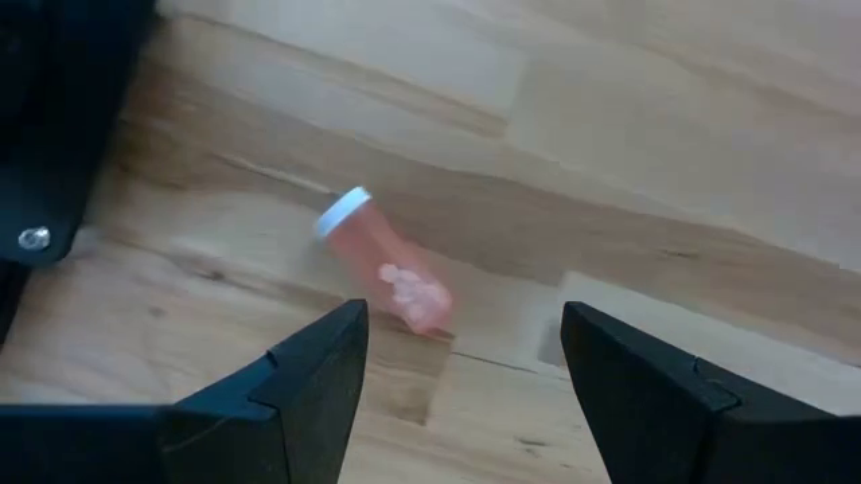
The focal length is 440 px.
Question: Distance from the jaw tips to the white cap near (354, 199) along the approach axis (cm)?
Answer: 9.1 centimetres

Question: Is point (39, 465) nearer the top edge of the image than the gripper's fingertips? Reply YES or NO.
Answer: NO

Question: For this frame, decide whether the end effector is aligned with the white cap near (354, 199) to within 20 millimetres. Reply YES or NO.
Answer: NO

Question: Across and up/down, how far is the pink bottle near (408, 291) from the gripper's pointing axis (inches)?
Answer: Left 0.9 inches / down 1.3 inches

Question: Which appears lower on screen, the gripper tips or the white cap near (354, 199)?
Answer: The gripper tips

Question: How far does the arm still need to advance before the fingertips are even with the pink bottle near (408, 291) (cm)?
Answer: 8.6 centimetres

